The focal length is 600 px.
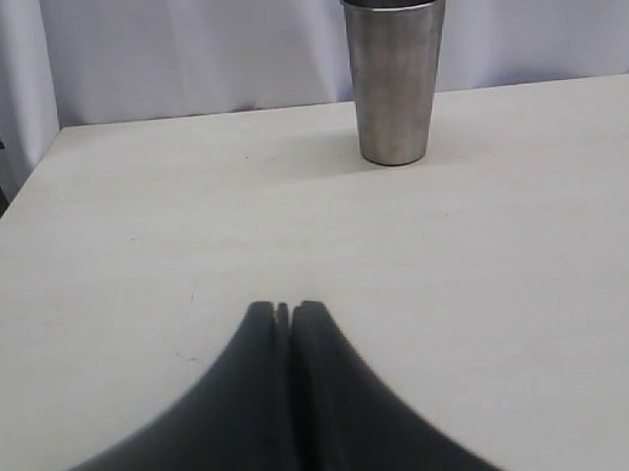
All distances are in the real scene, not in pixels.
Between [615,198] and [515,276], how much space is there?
0.13 metres

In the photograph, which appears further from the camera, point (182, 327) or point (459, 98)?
point (459, 98)

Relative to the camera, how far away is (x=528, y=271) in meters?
0.43

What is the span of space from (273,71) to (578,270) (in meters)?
0.40

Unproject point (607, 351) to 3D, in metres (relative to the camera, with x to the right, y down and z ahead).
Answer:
(0.172, 0.068, 0.363)

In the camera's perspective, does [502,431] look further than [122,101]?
No

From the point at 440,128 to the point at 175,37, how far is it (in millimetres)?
304

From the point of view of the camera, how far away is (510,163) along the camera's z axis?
54.7 cm

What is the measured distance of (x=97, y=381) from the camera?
378 millimetres

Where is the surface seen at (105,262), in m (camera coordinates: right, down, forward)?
(-0.170, 0.022, 0.481)

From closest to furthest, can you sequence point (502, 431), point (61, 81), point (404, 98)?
point (502, 431)
point (404, 98)
point (61, 81)

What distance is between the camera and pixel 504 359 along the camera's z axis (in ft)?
1.20

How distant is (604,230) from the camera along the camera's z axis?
0.46m

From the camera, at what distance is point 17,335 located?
1.378 ft

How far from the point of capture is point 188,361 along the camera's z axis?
0.39m

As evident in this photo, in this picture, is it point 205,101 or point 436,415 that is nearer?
point 436,415

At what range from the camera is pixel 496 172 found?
535 mm

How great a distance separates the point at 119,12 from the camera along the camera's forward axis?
631mm

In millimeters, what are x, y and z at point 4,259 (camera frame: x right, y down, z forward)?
(-261, 20, 499)

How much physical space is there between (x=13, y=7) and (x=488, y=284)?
528mm

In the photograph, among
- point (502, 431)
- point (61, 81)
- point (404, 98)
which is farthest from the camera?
point (61, 81)

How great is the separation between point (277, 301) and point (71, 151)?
0.37 metres

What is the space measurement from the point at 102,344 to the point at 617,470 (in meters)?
0.31
